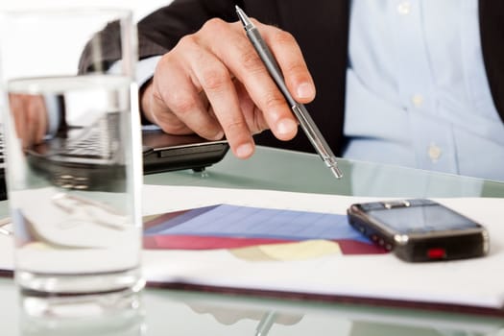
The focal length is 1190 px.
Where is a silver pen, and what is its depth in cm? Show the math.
Location: (287, 94)
Opposite edges: (235, 6), (341, 177)
Apparent span = √((341 − 235)² + (177 − 6)²) = 201 px
Actual span ≈ 14.4 cm
Depth = focal length × actual span ÷ apparent span = 1190 × 14.4 ÷ 201 = 85.3 cm
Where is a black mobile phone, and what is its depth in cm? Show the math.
Location: (420, 229)
Opposite edges: (348, 214), (489, 244)
Apparent span = √((489 − 348)² + (244 − 214)²) = 144 px
Actual span ≈ 7.8 cm
Depth = focal length × actual span ÷ apparent span = 1190 × 7.8 ÷ 144 = 64.5 cm
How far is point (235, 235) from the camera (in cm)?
68.4
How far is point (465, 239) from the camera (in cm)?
63.6
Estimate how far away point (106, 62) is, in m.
0.591
